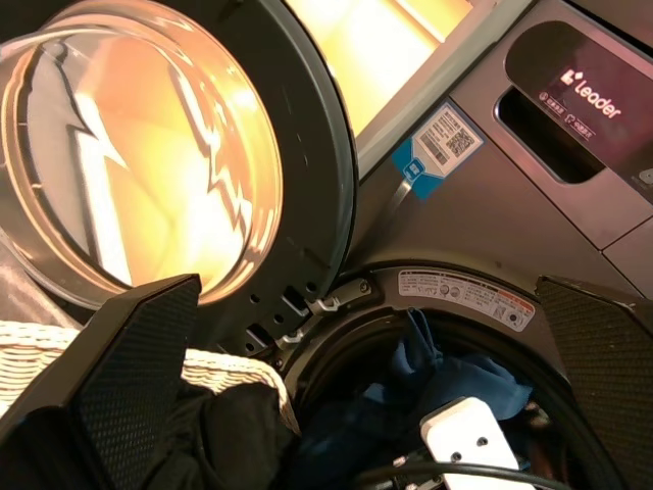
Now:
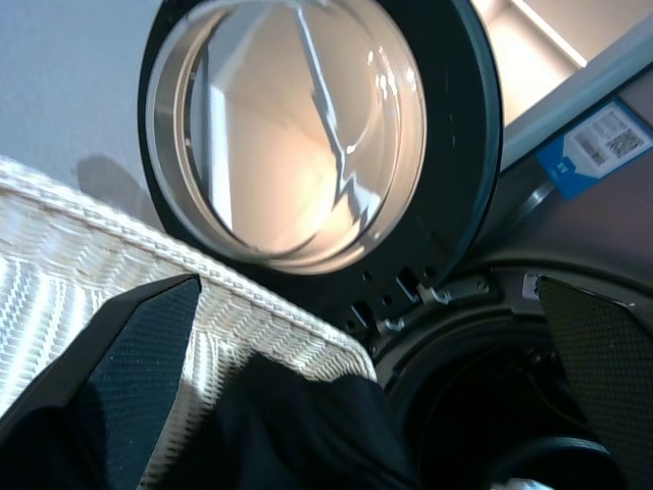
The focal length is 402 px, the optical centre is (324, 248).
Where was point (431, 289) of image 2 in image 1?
[317, 301]
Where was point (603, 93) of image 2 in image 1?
[437, 94]
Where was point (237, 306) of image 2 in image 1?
hidden
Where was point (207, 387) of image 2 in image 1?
hidden
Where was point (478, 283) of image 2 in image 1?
[361, 285]
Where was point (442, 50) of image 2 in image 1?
[276, 72]
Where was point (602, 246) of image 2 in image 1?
[457, 240]
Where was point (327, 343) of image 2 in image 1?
[228, 372]
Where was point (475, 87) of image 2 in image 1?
[316, 106]
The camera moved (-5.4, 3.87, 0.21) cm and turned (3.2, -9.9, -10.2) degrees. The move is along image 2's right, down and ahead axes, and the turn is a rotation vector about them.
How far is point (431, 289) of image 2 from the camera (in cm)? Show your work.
Same point in image 1: (317, 301)
Lens distortion: small
Corrected for the turn = (317, 301) rotated by (-3.2, 9.9, 10.2) degrees = (375, 329)
Shift in x = 375 - 431 = -56 px
Pixels from centre = 375 - 324 = 51 px
Depth = (focal length * move right - pixels from centre * move ahead) / shift = (402 * (-5.4) - 51 * 0.21) / (-56) = (-2170.8 - 10.71) / (-56) = -2181.51 / (-56) = 39.0 cm
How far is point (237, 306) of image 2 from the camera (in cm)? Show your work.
Same point in image 1: hidden, so can't triangulate
Depth ≈ 32.7 cm
